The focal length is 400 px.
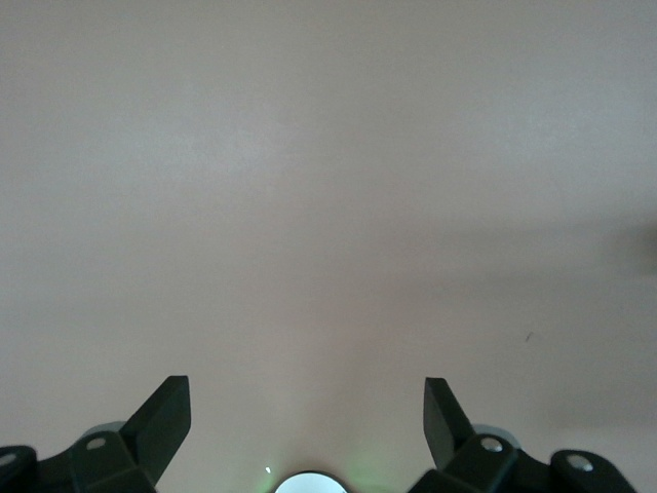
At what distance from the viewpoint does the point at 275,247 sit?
649mm

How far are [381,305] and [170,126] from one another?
1.445 ft

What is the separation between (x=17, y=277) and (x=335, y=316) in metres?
0.542

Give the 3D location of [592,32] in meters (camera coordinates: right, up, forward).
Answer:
(0.382, 0.320, 0.577)

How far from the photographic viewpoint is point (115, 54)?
1.979 ft

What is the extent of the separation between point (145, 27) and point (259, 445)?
0.714 meters

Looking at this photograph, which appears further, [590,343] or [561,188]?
[590,343]

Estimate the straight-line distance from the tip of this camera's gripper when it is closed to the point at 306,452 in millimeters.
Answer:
627

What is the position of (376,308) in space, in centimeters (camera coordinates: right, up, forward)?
(7.4, -9.6, 66.2)

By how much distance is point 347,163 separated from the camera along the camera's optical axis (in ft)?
2.040

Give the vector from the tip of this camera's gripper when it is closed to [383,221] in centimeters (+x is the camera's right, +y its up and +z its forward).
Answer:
(9.3, 11.0, 47.1)

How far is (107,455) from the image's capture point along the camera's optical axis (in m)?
0.101

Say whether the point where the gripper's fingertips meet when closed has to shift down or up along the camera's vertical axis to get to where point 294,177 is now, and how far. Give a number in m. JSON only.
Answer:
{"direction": "up", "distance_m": 0.179}

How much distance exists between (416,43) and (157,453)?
0.620m

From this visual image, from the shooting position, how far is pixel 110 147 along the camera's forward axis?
24.71 inches

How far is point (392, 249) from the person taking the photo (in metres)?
0.643

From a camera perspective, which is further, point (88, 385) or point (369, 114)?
point (88, 385)

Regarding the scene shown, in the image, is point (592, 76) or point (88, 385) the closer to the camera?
point (592, 76)

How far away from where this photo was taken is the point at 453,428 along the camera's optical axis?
116mm

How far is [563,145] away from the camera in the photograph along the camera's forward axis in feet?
1.987

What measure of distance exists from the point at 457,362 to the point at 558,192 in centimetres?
31.9

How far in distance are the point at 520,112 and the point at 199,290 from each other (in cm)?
58.2

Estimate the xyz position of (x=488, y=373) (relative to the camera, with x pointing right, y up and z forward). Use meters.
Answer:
(0.266, -0.208, 0.675)

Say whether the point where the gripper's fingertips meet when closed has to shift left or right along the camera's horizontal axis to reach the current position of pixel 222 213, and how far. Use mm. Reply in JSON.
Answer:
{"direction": "left", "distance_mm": 166}

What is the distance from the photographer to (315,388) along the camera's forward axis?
0.691 meters
